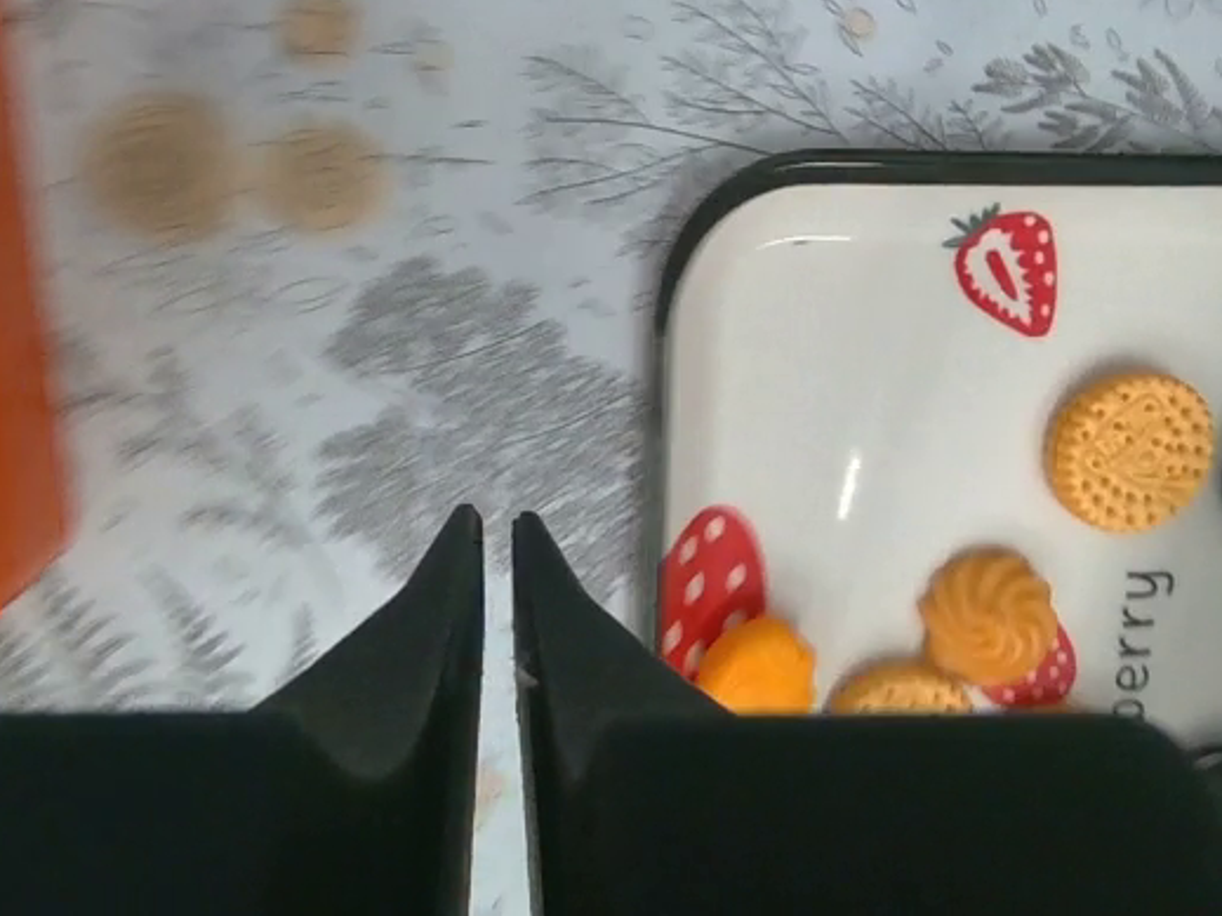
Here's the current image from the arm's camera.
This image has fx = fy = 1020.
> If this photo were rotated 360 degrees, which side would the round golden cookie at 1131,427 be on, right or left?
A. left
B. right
B. right
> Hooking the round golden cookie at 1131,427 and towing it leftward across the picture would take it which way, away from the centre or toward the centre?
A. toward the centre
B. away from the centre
A. toward the centre
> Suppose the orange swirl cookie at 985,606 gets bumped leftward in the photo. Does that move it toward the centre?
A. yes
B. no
A. yes
